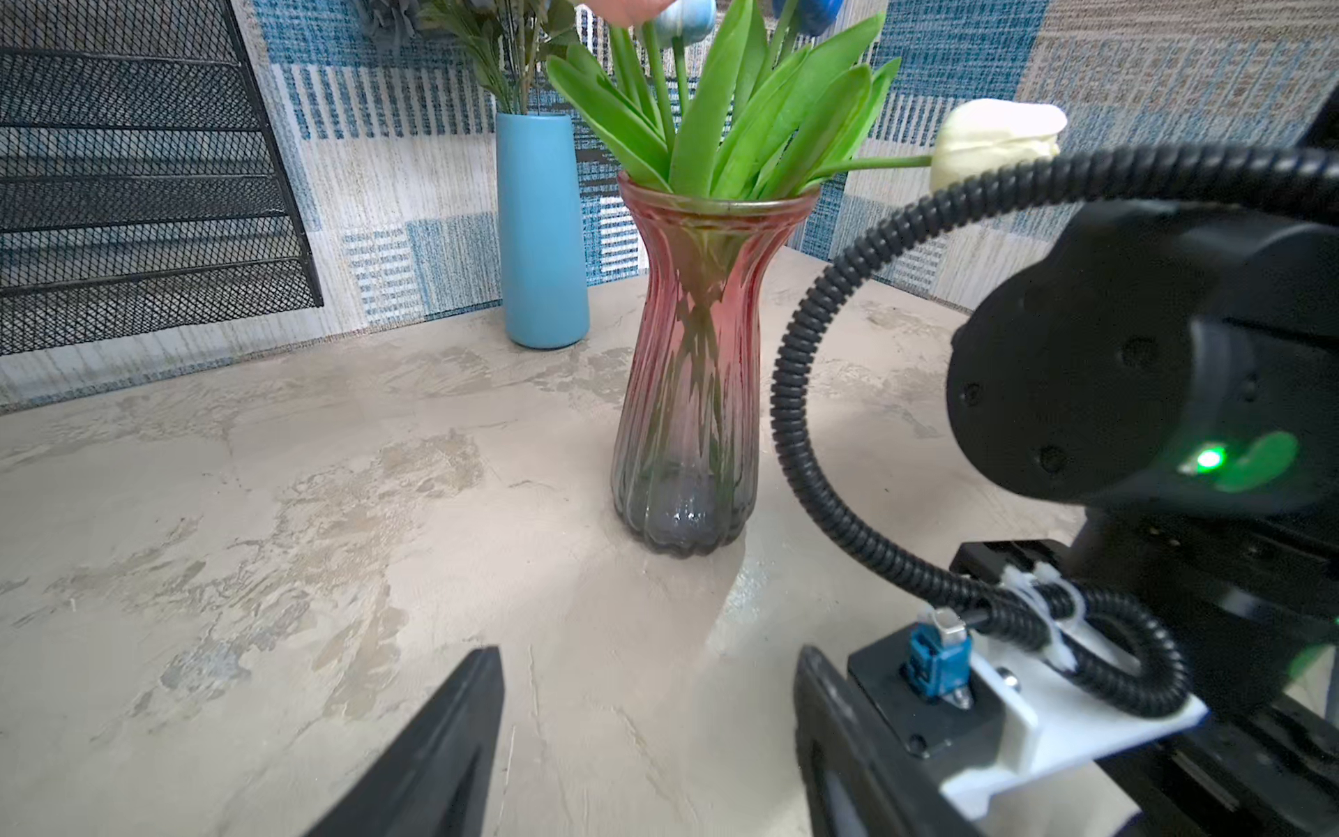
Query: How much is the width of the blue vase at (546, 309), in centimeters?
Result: Around 8.3 cm.
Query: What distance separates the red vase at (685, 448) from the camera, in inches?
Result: Around 10.7 in.
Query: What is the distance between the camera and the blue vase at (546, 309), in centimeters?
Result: Around 50.6 cm.
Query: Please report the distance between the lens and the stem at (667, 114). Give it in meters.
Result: Around 0.195 m.
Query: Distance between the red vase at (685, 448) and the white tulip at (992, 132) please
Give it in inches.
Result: Around 7.4 in.
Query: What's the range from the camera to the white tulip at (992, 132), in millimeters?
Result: Around 176 mm.
